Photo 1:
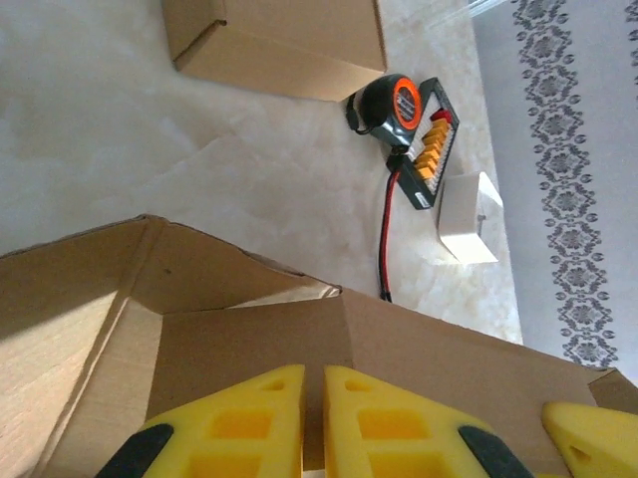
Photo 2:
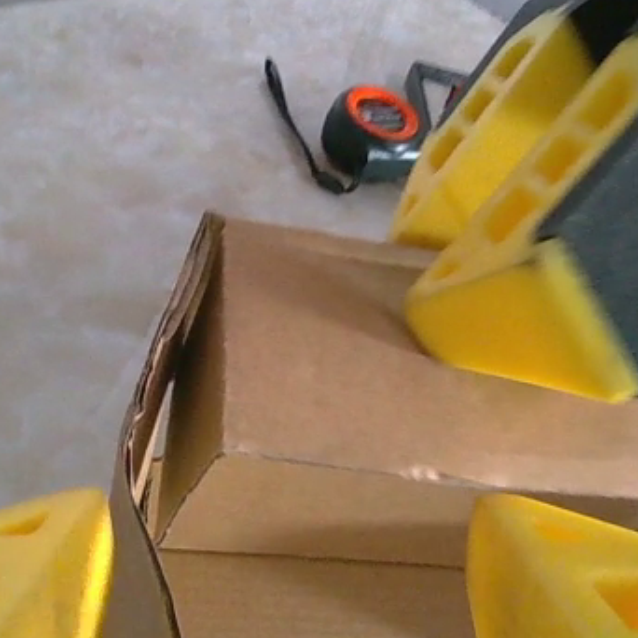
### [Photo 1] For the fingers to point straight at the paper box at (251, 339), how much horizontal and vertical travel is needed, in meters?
0.017 m left and 0.003 m up.

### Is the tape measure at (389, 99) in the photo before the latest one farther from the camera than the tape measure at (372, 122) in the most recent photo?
No.

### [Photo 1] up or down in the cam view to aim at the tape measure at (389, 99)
Up.

